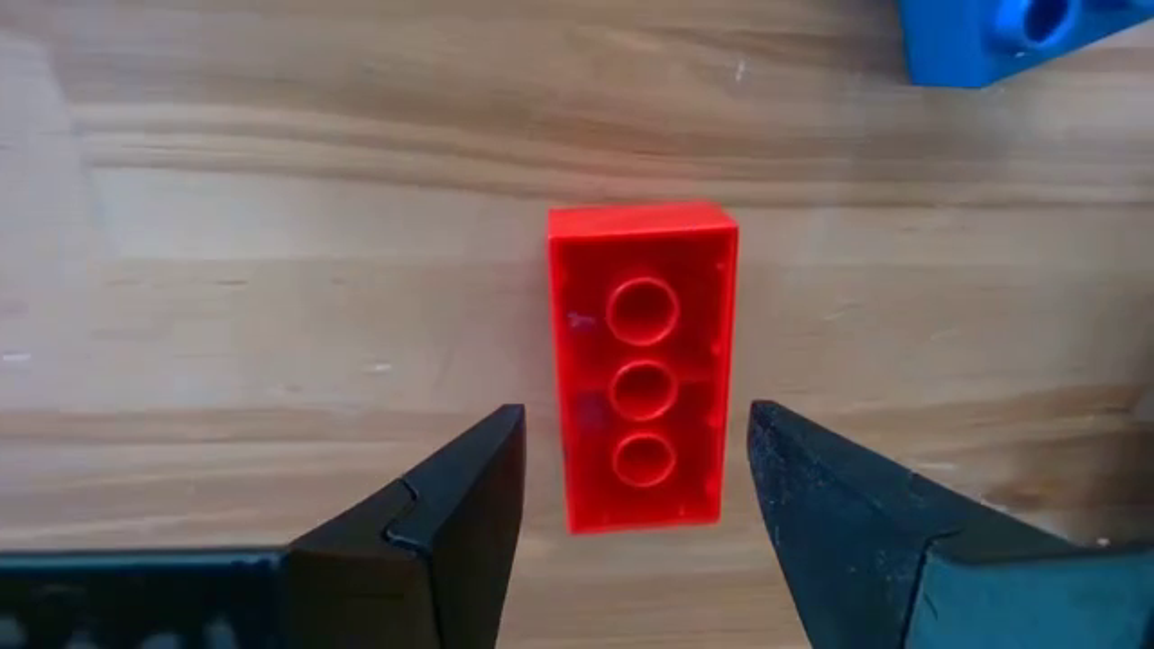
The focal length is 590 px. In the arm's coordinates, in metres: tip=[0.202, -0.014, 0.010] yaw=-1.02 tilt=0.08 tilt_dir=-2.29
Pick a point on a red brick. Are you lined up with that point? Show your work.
Red brick: pixel (642, 361)
Where the gripper would land: (644, 422)
Offset right in the image ≈ -0.001 m
Offset up in the image ≈ 0.012 m
Image right, in the arm's axes = (cos(yaw), sin(yaw)) = (cos(-1.02), sin(-1.02)) = (0.523, -0.852)
Image up, in the arm's axes = (-sin(yaw), cos(yaw)) = (0.852, 0.523)
Move = offset right × image right + offset up × image up = -0.001 × (0.523, -0.852) + 0.012 × (0.852, 0.523) = (0.010, 0.007) m
Goal = tip + move = (0.202, -0.014) + (0.010, 0.007) = (0.212, -0.007) m
Length of the move = √(0.010² + 0.007²) = 0.012 m
Lined up (within 0.02 m)? 0.012 < 0.02, so yes
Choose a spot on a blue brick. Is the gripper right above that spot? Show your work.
Blue brick: pixel (1019, 36)
Where the gripper would land: (644, 422)
Offset right in the image ≈ 0.056 m
Offset up in the image ≈ 0.066 m
Image right, in the arm's axes = (cos(yaw), sin(yaw)) = (cos(-1.02), sin(-1.02)) = (0.523, -0.852)
Image up, in the arm's axes = (-sin(yaw), cos(yaw)) = (0.852, 0.523)
Move = offset right × image right + offset up × image up = 0.056 × (0.523, -0.852) + 0.066 × (0.852, 0.523) = (0.086, -0.013) m
Goal = tip + move = (0.202, -0.014) + (0.086, -0.013) = (0.288, -0.027) m
Length of the move = √(0.086² + (-0.013)²) = 0.087 m
Lined up (within 0.02 m)? 0.087 ≥ 0.02, so no
